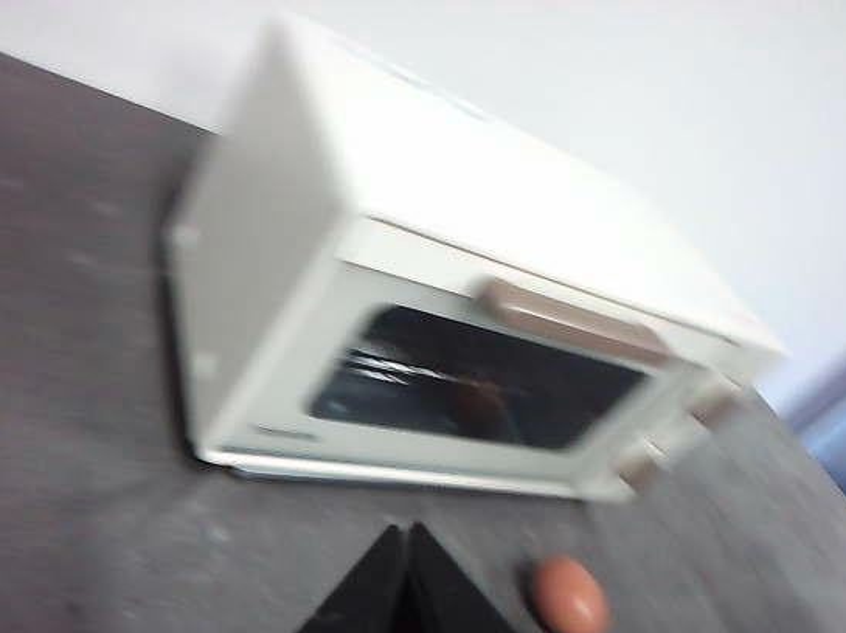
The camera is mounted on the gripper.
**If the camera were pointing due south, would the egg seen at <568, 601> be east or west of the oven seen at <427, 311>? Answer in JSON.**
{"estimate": "west"}

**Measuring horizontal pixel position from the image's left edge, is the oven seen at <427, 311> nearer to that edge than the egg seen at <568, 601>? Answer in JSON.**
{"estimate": "yes"}

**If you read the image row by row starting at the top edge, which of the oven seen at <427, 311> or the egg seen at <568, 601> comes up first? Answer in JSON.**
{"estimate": "the oven"}

